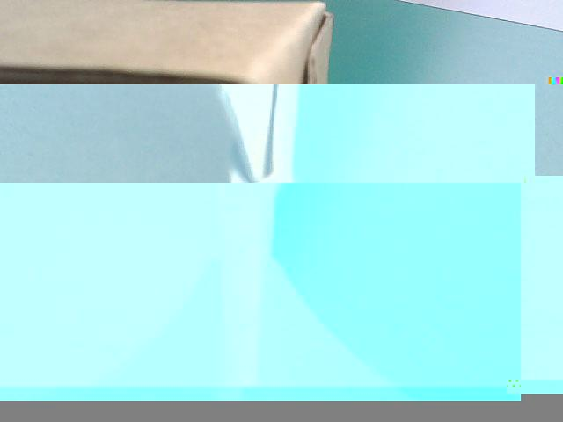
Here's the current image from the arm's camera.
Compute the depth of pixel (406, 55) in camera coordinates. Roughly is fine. Approximately 42 centimeters
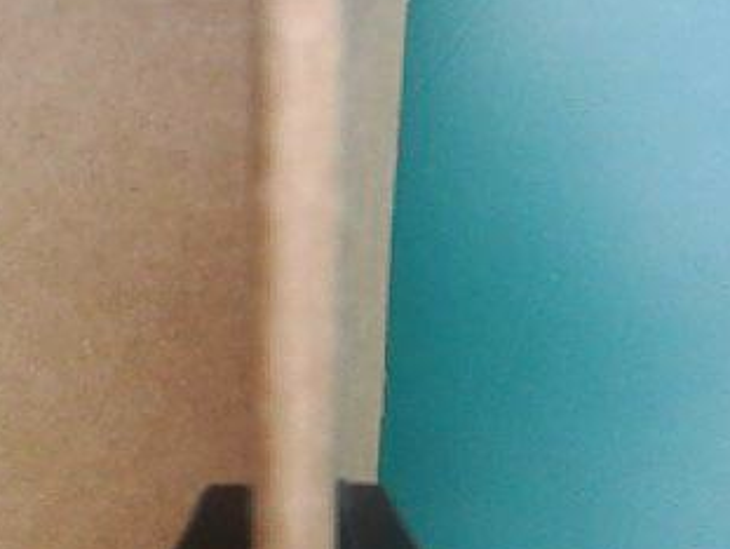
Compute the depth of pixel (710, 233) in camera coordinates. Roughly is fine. Approximately 21 centimeters
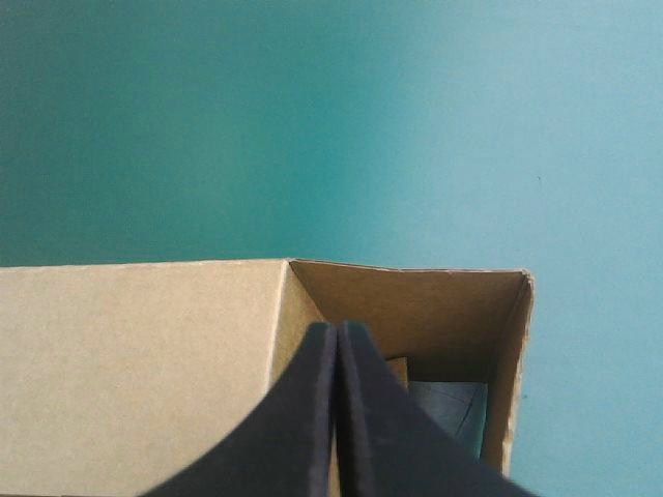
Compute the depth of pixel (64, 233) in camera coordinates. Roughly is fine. Approximately 47 centimeters
